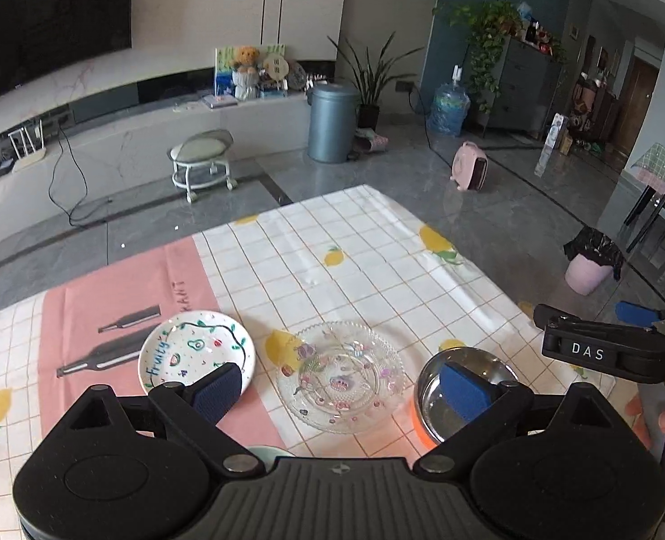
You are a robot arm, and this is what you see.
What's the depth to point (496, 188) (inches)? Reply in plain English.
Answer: From the lens, point (496, 188) is about 69.2 in away.
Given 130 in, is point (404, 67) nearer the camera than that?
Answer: yes
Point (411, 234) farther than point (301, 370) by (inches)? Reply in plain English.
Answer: The front-to-back separation from point (301, 370) back to point (411, 234) is 9.0 in.
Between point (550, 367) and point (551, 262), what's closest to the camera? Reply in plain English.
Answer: In the comparison between point (550, 367) and point (551, 262), the closer to the camera is point (550, 367).
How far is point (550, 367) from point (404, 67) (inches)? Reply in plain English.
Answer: The Euclidean distance from point (550, 367) to point (404, 67) measures 90.4 in.
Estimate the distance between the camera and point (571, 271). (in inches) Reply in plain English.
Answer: The camera's distance to point (571, 271) comes out to 45.3 in.
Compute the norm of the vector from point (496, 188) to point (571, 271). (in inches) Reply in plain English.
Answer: A string stretched from point (496, 188) to point (571, 271) would measure 30.5 in.
